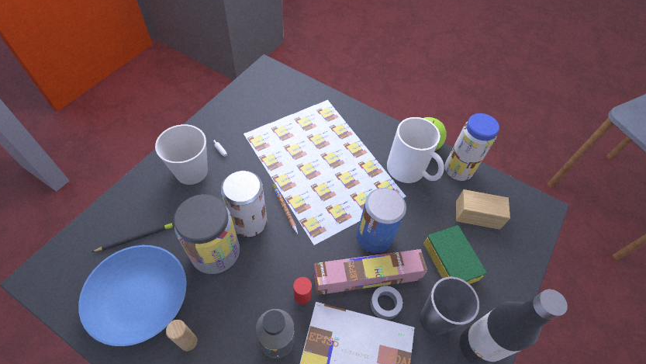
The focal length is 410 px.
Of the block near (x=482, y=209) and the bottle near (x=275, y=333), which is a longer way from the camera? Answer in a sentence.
Looking at the block near (x=482, y=209) and the bottle near (x=275, y=333), the one further back is the block.

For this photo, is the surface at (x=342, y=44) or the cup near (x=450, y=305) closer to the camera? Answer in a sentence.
In this photo, of the surface at (x=342, y=44) and the cup near (x=450, y=305), the one closer to the camera is the cup near (x=450, y=305).

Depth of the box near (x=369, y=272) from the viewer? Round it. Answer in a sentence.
The box near (x=369, y=272) appears at a camera distance of 26 inches.

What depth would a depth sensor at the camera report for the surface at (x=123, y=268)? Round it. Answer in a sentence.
The surface at (x=123, y=268) is at a depth of 27 inches.

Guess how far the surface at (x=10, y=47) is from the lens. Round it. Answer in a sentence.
The estimated depth of the surface at (x=10, y=47) from the camera is 64 inches.

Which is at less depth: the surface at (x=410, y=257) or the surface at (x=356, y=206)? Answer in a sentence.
Of the surface at (x=356, y=206) and the surface at (x=410, y=257), the one nearer the lens is the surface at (x=410, y=257).

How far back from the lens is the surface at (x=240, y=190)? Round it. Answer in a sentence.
The range from the camera to the surface at (x=240, y=190) is 25 inches.

